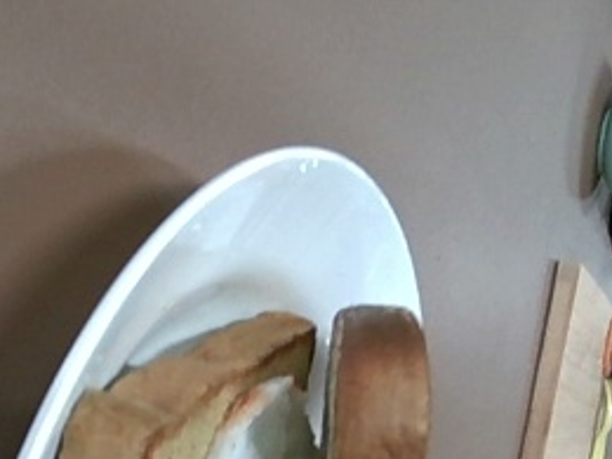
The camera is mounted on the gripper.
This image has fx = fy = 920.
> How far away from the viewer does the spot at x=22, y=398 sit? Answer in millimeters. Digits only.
182
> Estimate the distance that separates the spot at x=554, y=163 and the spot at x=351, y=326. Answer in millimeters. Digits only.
474
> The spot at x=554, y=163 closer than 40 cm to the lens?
no
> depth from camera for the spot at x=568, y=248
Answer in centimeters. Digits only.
73.4
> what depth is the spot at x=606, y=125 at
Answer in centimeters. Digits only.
80.0
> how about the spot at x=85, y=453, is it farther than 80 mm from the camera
yes
